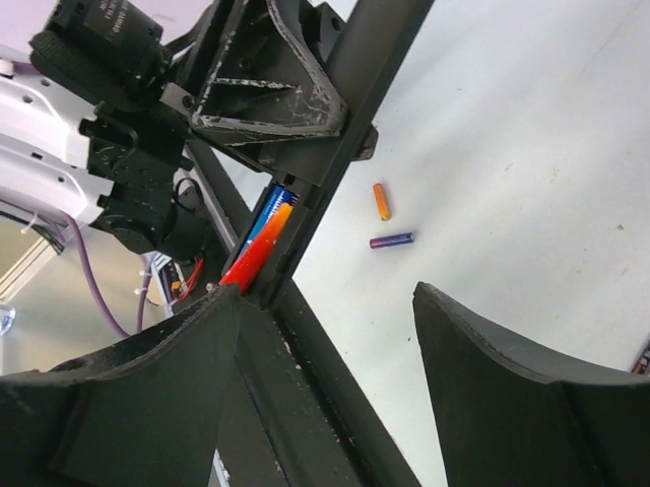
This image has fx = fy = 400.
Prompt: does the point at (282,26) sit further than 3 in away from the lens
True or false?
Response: True

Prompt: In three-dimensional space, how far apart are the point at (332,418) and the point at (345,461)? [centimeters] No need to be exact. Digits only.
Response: 4

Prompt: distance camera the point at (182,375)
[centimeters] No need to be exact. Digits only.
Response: 9

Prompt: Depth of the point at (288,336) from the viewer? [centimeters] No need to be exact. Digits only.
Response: 42

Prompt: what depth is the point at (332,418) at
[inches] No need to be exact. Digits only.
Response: 14

